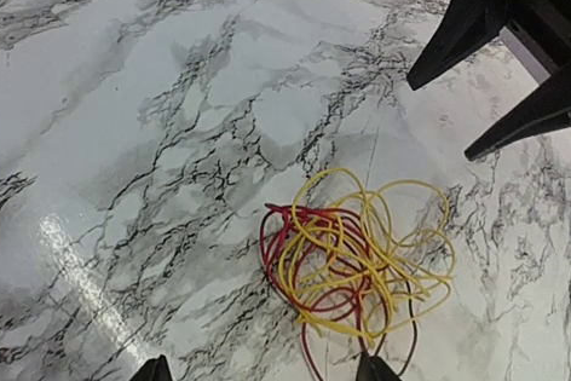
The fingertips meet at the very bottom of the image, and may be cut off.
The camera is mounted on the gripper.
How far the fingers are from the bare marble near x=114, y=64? 219mm
